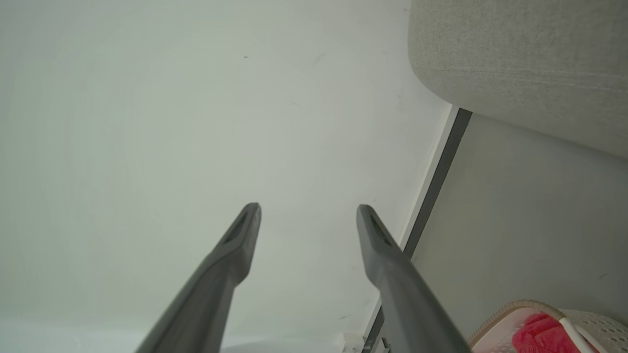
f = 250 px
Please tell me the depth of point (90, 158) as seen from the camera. About 61.3 cm
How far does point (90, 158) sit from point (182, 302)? About 78.4 cm
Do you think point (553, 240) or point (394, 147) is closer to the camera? Point (553, 240)
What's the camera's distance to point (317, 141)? About 65.4 cm
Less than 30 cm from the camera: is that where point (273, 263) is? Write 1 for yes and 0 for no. 0
